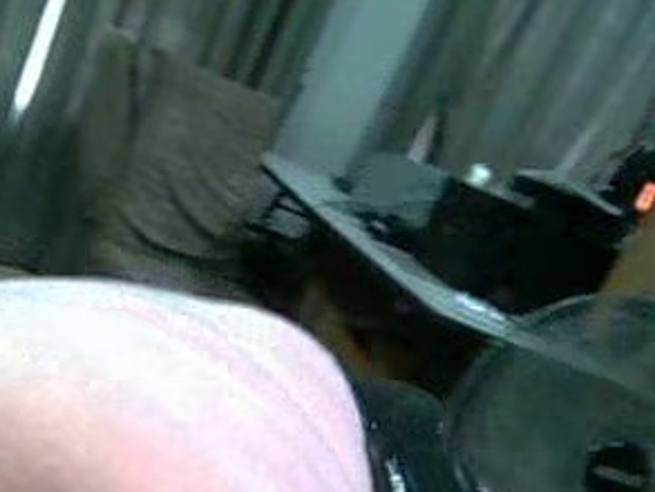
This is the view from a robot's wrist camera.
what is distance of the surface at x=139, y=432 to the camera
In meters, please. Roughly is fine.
0.05 m
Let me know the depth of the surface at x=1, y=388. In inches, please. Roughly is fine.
2 in
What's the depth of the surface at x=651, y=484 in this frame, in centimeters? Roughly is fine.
119 cm
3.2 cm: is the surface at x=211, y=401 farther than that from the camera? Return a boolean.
true
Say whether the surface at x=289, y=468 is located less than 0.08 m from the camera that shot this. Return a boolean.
true
